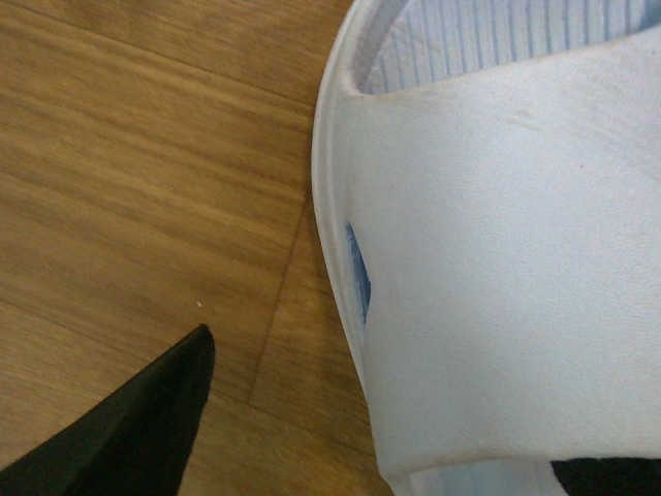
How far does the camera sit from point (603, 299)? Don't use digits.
six centimetres
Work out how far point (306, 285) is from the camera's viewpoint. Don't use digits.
fourteen centimetres
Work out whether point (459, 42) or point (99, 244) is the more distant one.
point (99, 244)
